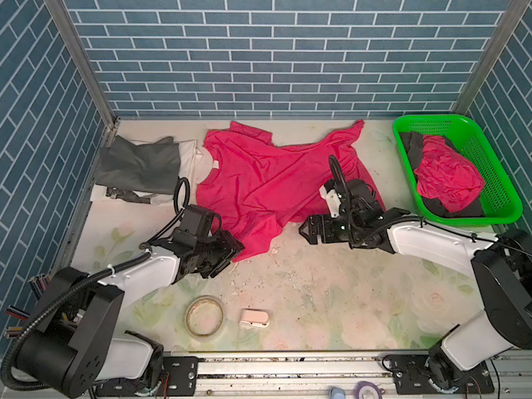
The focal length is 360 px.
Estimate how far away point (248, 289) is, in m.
0.874
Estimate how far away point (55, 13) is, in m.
0.941
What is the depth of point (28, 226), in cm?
84.6
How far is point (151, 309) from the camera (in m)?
0.843
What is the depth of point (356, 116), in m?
1.266
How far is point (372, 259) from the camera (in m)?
0.926
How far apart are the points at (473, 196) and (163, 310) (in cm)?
83.8
